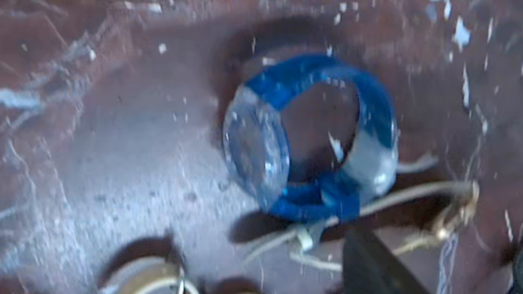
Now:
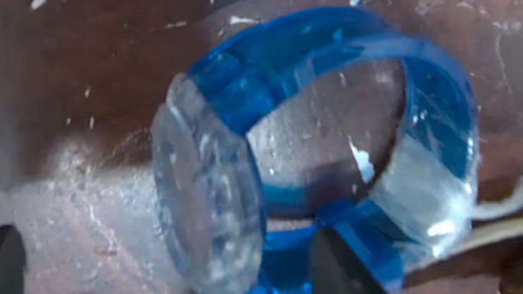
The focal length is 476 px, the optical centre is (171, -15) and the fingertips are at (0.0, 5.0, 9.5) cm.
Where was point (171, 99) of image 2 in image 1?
[239, 97]
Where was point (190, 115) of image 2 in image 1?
[250, 103]
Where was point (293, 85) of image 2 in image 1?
[301, 88]
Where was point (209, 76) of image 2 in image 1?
[258, 84]
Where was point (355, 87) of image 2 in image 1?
[331, 102]
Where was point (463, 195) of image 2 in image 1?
[390, 158]
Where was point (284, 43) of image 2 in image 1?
[293, 70]
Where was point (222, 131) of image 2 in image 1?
[269, 109]
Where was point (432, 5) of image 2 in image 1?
[371, 56]
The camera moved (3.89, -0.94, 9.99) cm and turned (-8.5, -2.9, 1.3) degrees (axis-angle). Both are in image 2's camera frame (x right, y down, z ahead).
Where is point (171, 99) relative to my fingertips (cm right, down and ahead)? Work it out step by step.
Same point in image 1: (239, 97)
Lens distortion: small
With the camera's turn undone = (239, 97) rotated by (8.5, 2.9, -1.3) degrees = (264, 23)
Disparity in x = 264 - 171 = 93 px
Pixels from centre = 264 - 171 = 93 px
Depth = (focal length · move right - pixels from centre · move ahead) / disparity = (476 · 3.89 - 93 · 9.99) / 93 = (1851.64 - 929.07) / 93 = 922.57 / 93 = 9.9 cm
Right of the camera ≈ 0.0 cm
Down from the camera ≈ 2.2 cm
From the fingertips = (right, down, depth) - fingertips = (0.0, 2.2, 9.9) - (0.0, 5.0, 9.5) = (0.0, -2.8, 0.4) cm
Would the fingertips close on that exact spot? no
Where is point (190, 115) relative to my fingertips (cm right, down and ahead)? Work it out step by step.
Same point in image 1: (250, 103)
Lens distortion: small
With the camera's turn undone = (250, 103) rotated by (8.5, 2.9, -1.3) degrees = (275, 29)
Disparity in y = 29 - 115 = -86 px
Pixels from centre = 29 - (-15) = 44 px
Depth = (focal length · move down - pixels from centre · move ahead) / disparity = (476 · (-0.94) - 44 · 9.99) / (-86) = (-447.44 - 439.56) / (-86) = -887 / (-86) = 10.3 cm
Right of the camera ≈ 0.4 cm
Down from the camera ≈ 2.6 cm
From the fingertips = (right, down, depth) - fingertips = (0.4, 2.6, 10.3) - (0.0, 5.0, 9.5) = (0.4, -2.4, 0.8) cm
Would the fingertips close on that exact spot? no
